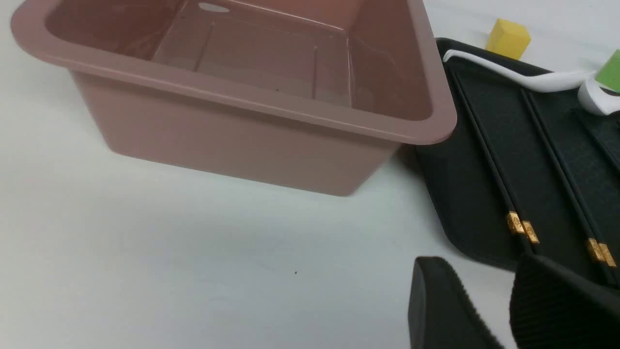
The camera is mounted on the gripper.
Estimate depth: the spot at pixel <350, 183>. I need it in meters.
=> 0.282 m
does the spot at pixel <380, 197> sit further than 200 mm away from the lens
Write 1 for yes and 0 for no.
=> 1
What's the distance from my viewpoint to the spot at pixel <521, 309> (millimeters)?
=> 110 mm
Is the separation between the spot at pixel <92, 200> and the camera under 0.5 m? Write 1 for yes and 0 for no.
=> 1
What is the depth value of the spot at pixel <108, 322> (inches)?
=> 8.1 in
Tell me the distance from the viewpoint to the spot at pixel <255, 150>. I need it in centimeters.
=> 25.4 cm
